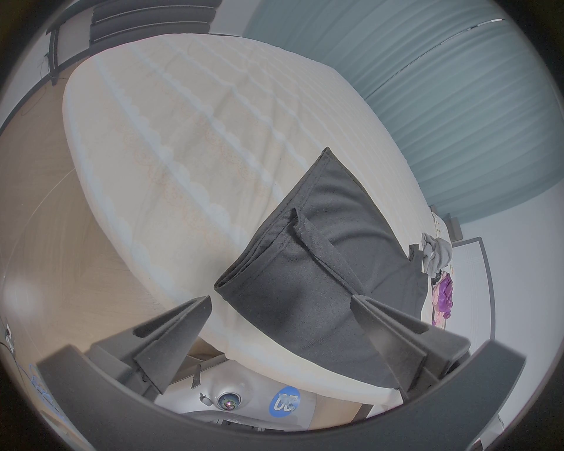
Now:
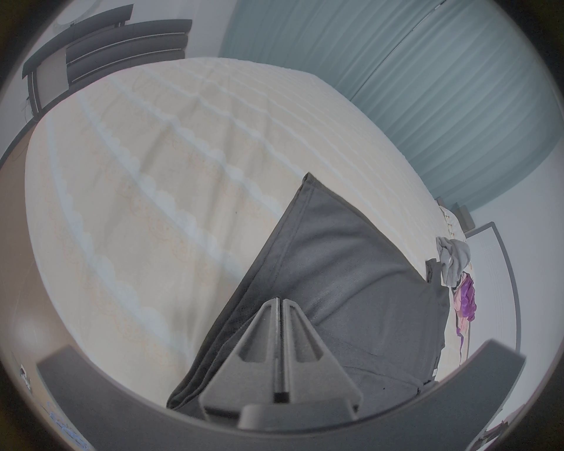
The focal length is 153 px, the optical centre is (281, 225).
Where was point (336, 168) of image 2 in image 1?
[345, 151]
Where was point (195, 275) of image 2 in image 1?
[253, 189]
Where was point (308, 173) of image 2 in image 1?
[327, 147]
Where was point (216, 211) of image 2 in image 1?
[267, 155]
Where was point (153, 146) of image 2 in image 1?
[220, 101]
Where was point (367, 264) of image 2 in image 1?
[361, 220]
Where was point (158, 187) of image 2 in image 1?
[228, 129]
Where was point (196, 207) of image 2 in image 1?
[254, 148]
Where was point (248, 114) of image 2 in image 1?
[285, 95]
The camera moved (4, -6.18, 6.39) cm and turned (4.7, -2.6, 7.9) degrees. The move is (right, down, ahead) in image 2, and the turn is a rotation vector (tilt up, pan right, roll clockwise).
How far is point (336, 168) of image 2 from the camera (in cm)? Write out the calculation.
Same point in image 1: (345, 151)
Lens distortion: too large to triangulate
Depth by eye ≈ 26.3 cm
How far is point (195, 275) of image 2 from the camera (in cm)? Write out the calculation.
Same point in image 1: (253, 189)
Lens distortion: too large to triangulate
Depth by eye ≈ 10.8 cm
